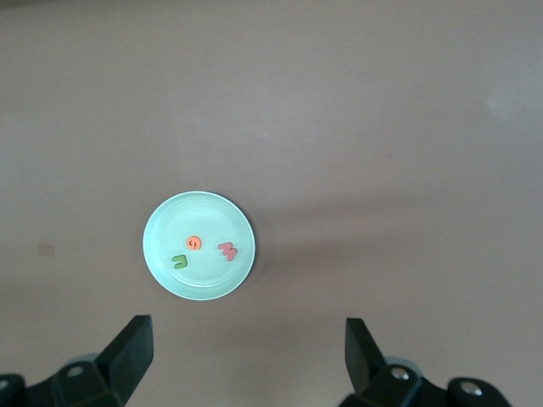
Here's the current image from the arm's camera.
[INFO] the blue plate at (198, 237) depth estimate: 60 cm
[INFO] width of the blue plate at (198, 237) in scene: 20 cm
